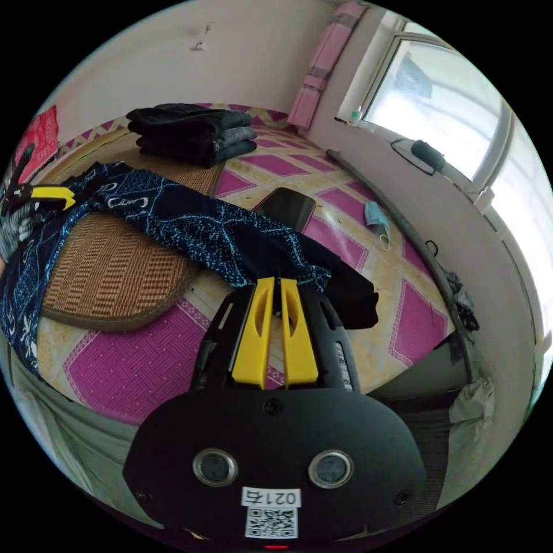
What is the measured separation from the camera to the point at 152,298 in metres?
0.170

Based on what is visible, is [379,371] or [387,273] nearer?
[379,371]

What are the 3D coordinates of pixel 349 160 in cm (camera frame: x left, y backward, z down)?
(-48.5, -88.8, -83.9)

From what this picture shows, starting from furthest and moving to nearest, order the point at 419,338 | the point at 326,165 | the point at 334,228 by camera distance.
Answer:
1. the point at 326,165
2. the point at 334,228
3. the point at 419,338

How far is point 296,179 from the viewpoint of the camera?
0.517 metres

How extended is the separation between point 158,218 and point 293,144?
1176 mm

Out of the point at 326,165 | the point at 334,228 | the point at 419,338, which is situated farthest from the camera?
the point at 326,165

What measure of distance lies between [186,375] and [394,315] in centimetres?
36.3

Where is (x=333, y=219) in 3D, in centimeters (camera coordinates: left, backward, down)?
(-14.7, -41.0, -16.8)

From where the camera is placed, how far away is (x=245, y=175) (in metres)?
0.441

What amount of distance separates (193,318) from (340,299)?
0.204 m

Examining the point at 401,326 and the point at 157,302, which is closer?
the point at 157,302

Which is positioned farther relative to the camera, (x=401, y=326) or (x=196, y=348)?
(x=401, y=326)

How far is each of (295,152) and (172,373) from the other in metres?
1.100

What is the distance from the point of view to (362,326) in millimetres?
221

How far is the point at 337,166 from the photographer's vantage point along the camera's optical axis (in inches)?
33.98

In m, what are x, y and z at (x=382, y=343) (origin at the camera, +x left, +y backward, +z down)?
(-0.176, -0.235, 0.104)

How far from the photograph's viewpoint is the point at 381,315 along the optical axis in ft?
0.879

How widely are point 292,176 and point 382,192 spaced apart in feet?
1.845

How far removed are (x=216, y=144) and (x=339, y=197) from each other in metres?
0.436

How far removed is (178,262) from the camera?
206 millimetres

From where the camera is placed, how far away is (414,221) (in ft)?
1.880

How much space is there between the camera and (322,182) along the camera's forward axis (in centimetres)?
57.3
